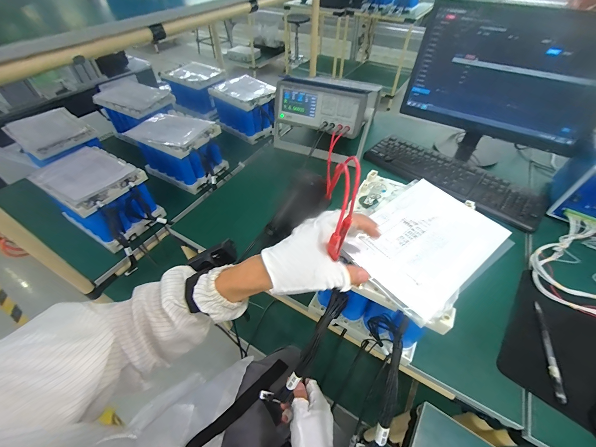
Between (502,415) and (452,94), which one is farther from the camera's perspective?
(452,94)

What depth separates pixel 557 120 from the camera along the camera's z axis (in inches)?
24.71

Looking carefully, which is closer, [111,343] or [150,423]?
[111,343]

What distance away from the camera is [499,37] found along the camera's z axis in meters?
0.600

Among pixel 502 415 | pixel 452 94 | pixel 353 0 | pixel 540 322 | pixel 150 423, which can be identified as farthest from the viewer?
pixel 353 0

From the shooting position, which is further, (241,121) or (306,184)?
(241,121)

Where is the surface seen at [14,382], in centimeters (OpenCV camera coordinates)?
(-24.3, 13.7, 22.4)

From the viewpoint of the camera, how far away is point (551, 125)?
638mm

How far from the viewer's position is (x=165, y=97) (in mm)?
1011

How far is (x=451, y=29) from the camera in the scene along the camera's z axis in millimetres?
631

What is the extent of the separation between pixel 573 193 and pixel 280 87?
0.704 metres

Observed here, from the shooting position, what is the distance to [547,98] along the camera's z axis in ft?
2.028

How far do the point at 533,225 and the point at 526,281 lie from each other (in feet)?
0.492

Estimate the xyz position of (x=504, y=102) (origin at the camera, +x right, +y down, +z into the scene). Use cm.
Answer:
(51.6, -30.2, 65.6)

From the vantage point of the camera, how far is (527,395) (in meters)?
0.380

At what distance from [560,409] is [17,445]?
23.80 inches

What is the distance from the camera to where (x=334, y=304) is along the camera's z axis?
12.53 inches

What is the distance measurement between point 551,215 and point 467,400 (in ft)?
1.552

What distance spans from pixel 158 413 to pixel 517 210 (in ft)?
2.940

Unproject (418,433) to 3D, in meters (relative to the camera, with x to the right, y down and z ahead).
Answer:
(0.190, 0.333, 0.416)

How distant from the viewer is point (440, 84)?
70.8 cm

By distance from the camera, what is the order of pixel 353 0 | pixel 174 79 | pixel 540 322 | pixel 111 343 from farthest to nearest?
pixel 353 0 > pixel 174 79 > pixel 540 322 > pixel 111 343

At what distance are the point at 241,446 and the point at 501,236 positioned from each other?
574mm
